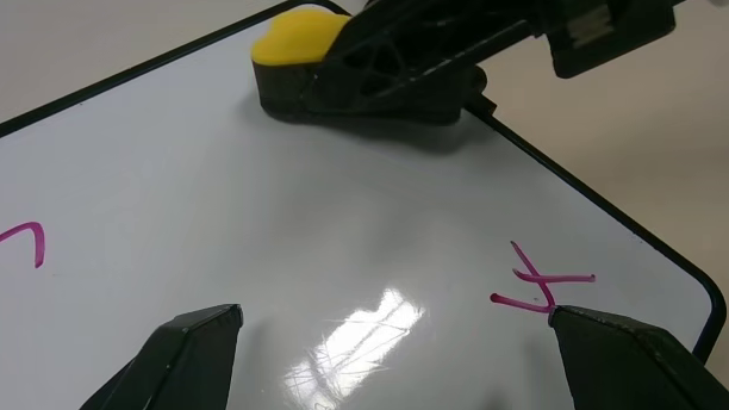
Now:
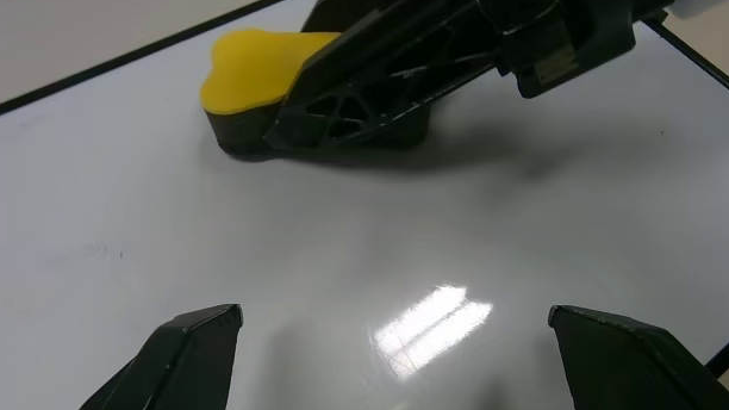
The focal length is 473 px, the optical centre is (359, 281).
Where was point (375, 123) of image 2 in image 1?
moved
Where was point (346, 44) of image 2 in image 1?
moved
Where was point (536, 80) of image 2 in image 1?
moved
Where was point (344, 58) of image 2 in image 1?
moved
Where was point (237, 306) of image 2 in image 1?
on the gripper
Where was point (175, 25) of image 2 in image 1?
out of view
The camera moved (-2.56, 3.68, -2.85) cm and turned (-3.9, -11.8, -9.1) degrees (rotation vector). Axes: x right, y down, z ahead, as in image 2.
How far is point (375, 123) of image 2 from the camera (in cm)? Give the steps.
Same point in image 1: it moved, so can't triangulate
Depth by eye ≈ 13.4 cm
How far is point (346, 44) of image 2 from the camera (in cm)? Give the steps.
Same point in image 1: it moved, so can't triangulate
Depth by eye ≈ 11.9 cm
